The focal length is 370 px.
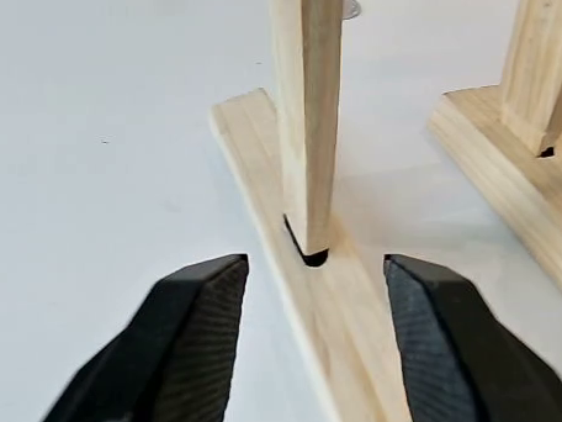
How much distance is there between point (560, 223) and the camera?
6.68 inches

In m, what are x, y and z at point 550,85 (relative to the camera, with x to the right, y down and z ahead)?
(0.129, -0.060, 0.175)

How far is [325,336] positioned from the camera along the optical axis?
0.453 feet

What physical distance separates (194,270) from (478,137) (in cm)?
19.1

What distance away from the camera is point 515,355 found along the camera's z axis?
0.056 meters

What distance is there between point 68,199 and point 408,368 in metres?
0.181

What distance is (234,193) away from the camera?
0.204 meters

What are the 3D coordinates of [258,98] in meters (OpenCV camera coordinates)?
(-0.013, -0.069, 0.239)

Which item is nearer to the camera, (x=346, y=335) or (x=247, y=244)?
(x=346, y=335)

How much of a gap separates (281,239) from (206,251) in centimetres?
3.7

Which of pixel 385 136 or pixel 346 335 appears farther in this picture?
pixel 385 136

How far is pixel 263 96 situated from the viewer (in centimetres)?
24.0

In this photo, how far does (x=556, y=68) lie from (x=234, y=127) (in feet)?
0.533

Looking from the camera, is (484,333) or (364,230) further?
(364,230)

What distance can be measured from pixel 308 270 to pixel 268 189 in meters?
0.051

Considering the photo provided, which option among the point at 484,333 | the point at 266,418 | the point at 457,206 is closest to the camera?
the point at 484,333

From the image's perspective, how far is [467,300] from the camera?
0.065m

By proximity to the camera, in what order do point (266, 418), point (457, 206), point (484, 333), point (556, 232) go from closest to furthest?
point (484, 333)
point (266, 418)
point (556, 232)
point (457, 206)

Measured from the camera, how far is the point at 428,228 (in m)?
0.197

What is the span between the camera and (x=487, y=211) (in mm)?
209

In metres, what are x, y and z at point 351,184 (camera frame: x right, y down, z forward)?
(0.041, -0.015, 0.215)

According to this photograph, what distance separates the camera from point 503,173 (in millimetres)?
196

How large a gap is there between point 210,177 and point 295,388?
4.79 inches
